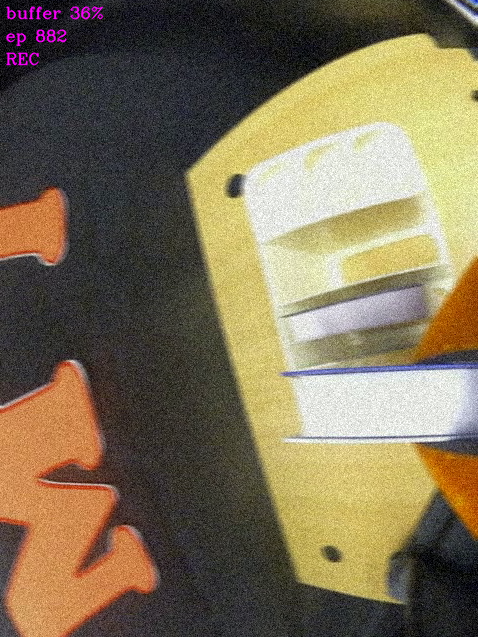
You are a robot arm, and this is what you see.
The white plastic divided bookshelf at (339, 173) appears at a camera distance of 33.0 cm.
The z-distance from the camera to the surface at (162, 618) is 32.6 cm.
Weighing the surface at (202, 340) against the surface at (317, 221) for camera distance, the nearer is the surface at (317, 221).
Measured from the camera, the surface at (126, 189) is 54.5 cm away.
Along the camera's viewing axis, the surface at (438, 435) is 9.8 cm out.
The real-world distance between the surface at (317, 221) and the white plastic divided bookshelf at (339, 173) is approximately 6.7 cm.
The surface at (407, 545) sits 40.0 cm from the camera.
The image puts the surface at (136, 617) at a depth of 29.6 cm.
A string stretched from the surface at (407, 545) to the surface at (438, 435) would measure 53.8 cm.
